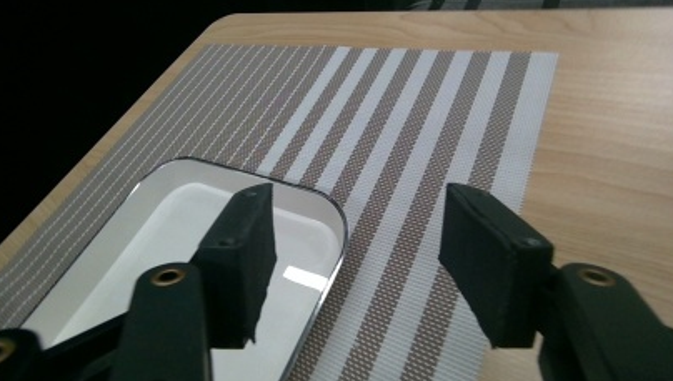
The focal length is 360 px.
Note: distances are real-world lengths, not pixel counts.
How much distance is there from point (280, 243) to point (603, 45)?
208 millimetres

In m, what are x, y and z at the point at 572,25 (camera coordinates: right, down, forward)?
(0.141, -0.099, 0.217)

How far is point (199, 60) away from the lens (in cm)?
33.2

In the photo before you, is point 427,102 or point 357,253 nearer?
point 357,253

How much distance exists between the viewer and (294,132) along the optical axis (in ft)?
0.775

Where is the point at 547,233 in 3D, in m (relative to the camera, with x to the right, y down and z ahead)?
(0.089, 0.018, 0.154)

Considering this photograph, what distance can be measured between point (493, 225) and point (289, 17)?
12.09 inches

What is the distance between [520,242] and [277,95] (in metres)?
0.224

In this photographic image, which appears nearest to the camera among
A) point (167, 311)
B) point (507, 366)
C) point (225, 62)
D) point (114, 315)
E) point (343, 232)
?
point (167, 311)

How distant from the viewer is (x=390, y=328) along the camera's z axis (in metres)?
0.151

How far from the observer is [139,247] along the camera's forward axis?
220mm

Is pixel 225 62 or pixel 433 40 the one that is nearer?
pixel 433 40

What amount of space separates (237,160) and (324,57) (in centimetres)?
10.5

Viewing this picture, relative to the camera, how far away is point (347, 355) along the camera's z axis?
0.490 feet

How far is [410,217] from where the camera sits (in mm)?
177

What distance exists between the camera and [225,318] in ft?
0.240

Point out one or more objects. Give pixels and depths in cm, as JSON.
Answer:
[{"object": "mat", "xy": [408, 115], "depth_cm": 21.5}]

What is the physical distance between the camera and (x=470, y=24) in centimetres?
24.6
